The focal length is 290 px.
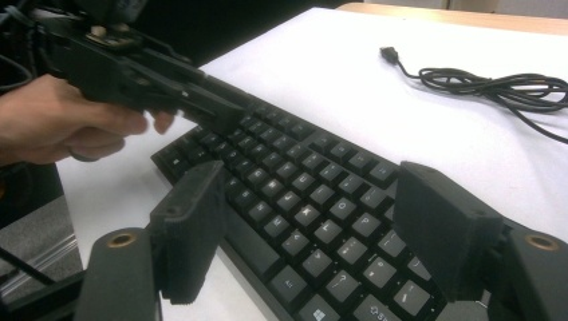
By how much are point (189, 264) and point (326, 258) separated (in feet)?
0.360

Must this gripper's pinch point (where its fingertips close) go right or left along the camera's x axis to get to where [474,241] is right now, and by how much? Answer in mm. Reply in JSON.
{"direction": "right", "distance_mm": 35}

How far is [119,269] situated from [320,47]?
408 mm

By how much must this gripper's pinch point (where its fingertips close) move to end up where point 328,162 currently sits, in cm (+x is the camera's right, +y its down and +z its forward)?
(2.6, -0.8, 10.8)

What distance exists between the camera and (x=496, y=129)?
0.234 metres

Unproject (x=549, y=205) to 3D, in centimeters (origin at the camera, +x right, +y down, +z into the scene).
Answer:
(16.7, 2.7, 18.1)

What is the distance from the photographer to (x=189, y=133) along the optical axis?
296 mm

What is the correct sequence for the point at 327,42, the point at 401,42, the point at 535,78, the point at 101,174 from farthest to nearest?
1. the point at 327,42
2. the point at 401,42
3. the point at 101,174
4. the point at 535,78

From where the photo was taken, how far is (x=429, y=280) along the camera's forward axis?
5.69 inches

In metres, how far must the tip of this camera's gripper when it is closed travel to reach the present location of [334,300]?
0.075

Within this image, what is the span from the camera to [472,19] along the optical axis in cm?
38.2

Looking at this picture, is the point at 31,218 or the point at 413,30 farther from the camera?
the point at 31,218

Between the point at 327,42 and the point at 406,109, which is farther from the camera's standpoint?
the point at 327,42

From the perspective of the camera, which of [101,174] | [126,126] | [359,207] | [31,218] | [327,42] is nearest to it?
[359,207]

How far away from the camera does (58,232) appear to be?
1.176 meters

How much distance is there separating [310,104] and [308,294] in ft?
0.684

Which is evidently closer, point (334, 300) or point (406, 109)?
point (334, 300)

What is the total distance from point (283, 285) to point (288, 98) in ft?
0.732

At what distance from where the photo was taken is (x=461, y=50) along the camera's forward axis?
0.328 m

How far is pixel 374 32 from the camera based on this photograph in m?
0.407

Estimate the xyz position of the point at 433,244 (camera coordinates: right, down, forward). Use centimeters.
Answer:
(4.1, 2.2, 7.8)

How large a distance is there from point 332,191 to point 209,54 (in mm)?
417

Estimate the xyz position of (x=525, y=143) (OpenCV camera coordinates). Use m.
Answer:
(0.183, -0.013, 0.218)

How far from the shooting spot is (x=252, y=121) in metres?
0.278

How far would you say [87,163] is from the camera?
0.327 m

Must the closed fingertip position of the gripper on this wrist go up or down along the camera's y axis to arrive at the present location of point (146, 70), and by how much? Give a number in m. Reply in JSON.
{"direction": "up", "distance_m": 0.067}

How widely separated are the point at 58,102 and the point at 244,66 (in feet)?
0.864
